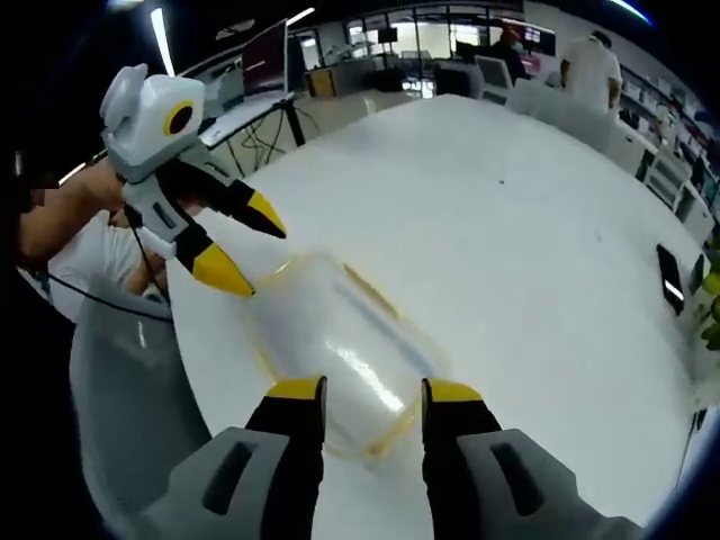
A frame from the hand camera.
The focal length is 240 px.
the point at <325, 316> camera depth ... 26.0 cm
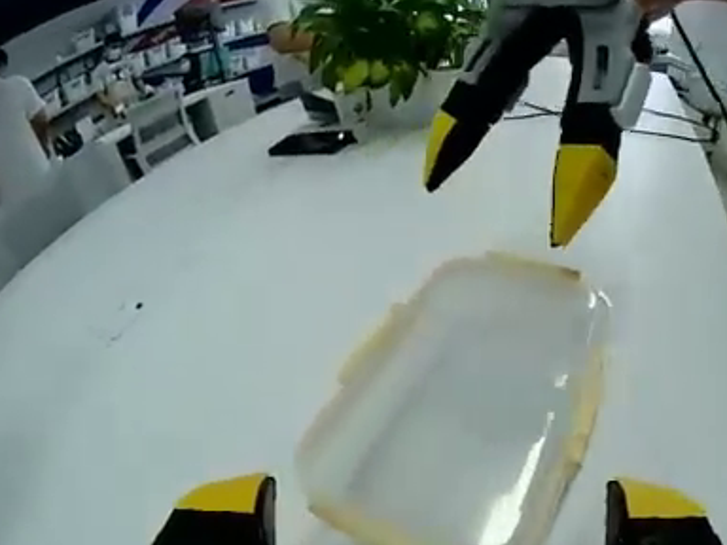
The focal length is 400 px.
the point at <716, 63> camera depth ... 163.5 cm
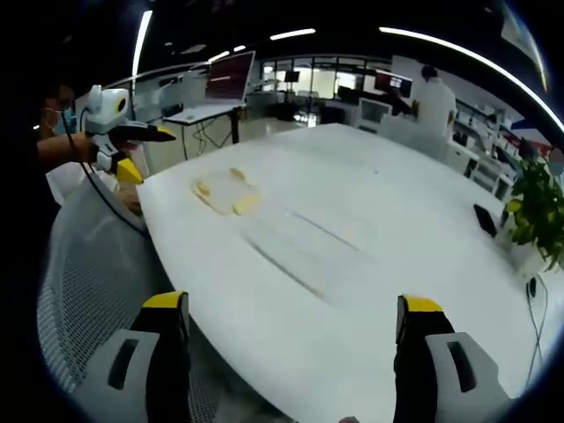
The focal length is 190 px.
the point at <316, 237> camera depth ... 30.8 cm
